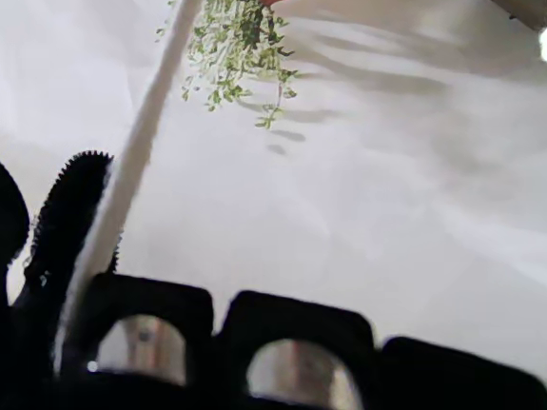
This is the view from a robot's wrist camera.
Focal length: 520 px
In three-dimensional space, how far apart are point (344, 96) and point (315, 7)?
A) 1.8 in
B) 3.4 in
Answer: B)
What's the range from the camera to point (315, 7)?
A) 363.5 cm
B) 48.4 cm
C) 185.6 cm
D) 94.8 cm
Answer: B)
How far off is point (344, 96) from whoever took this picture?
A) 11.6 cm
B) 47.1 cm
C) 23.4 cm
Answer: B)
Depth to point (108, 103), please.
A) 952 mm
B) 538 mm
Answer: B)
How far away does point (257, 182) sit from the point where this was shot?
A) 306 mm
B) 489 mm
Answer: B)
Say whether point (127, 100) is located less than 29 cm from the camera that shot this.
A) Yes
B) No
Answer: B)
